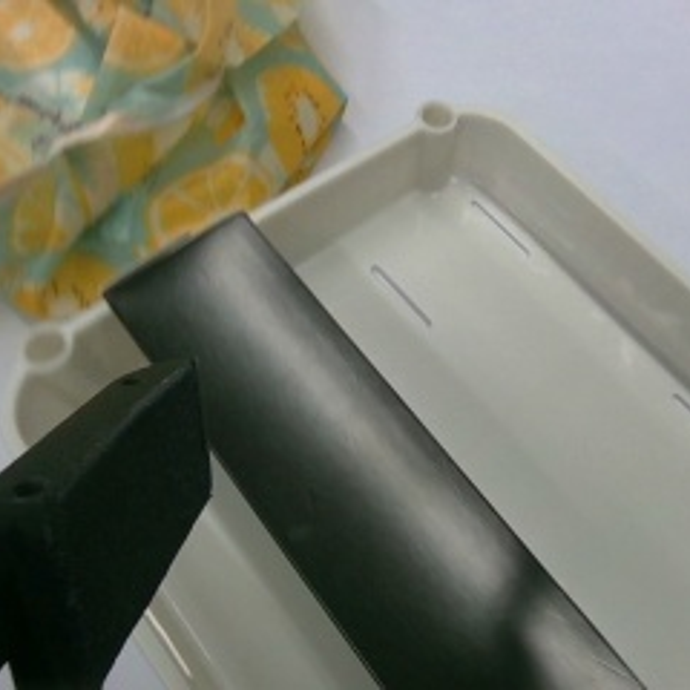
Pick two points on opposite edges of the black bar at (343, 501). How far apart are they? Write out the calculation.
True size ≈ 4.6 cm
Opposite edges: (285, 551), (426, 432)
Size in pixels = √((426 − 285)² + (551 − 432)²) = 185 px
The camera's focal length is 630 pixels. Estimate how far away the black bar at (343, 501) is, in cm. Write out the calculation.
Depth = focal length × true size / size in pixels = 630 × 4.6 / 185 = 15.7 cm
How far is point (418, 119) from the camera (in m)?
0.243
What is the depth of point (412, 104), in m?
0.296
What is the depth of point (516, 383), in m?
0.238
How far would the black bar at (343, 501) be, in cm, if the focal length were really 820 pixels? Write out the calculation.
Depth = focal length × true size / size in pixels = 820 × 4.6 / 185 = 20.4 cm
